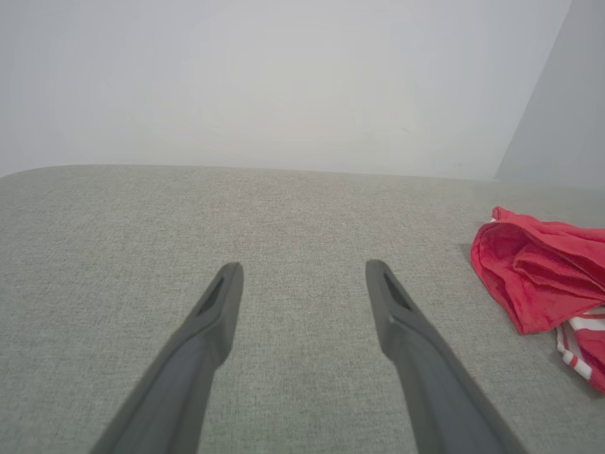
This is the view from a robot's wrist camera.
**Estimate the camera's range to the point at (404, 49). Give it in centimeters.**
54.9 cm

**Please compute the straight-line distance between the point at (354, 27) and the garment located at (594, 302). Give it in centimeters.**
52.8 cm

**Measure the straight-line distance from the point at (404, 49) to the point at (342, 224). Give it in centimeters.**
43.2 cm

